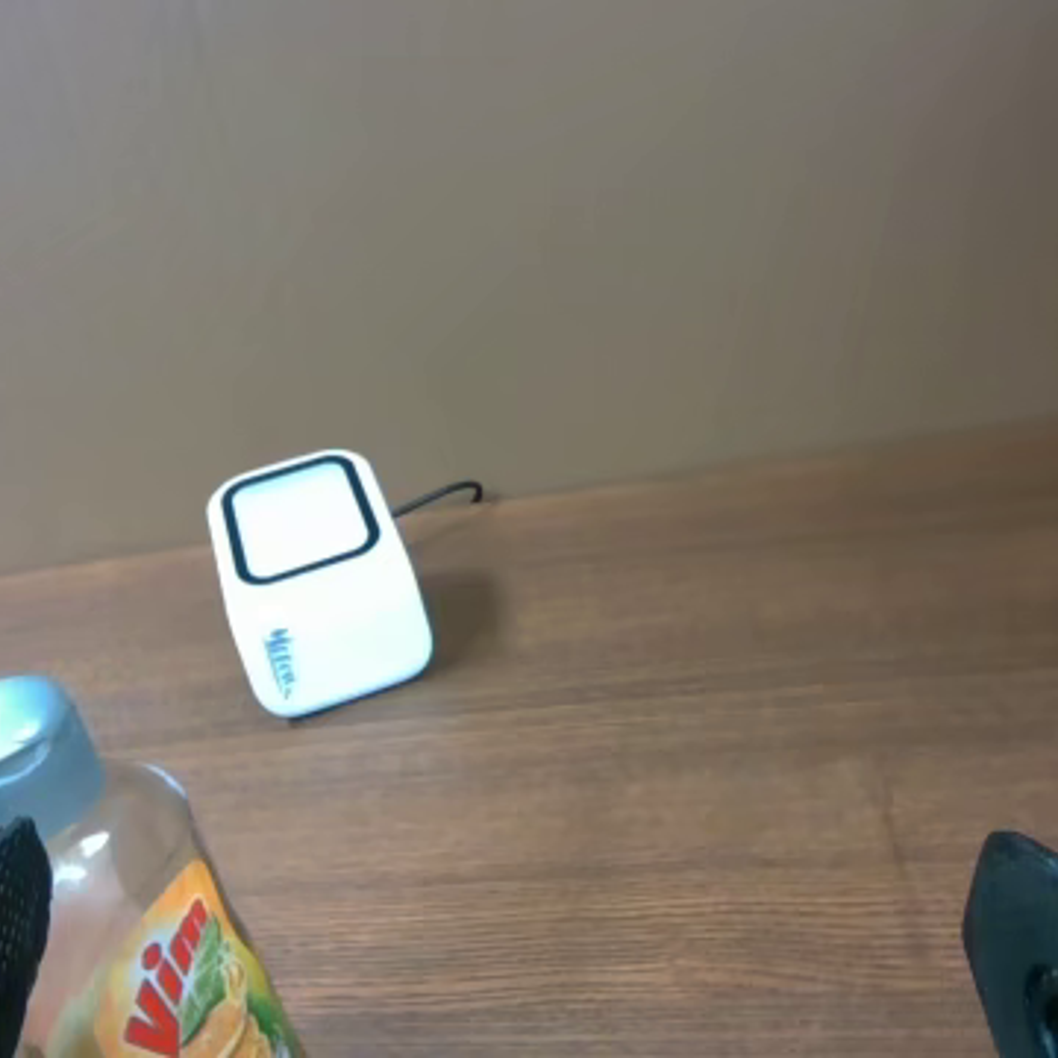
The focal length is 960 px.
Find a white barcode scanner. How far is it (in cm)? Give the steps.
Position in the image: (330, 630)
Opposite edges: (228, 610), (403, 551)
Apparent size = √((403 - 228)² + (610 - 551)²) = 185 px
Actual size ≈ 8.7 cm
Distance from the camera = focal length · actual size / apparent size = 960 · 8.7 / 185 = 45.1 cm
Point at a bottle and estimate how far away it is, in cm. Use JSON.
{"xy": [154, 983], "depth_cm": 20.7}
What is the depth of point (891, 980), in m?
0.278
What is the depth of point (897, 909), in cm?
29.9
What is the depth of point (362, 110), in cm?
54.3
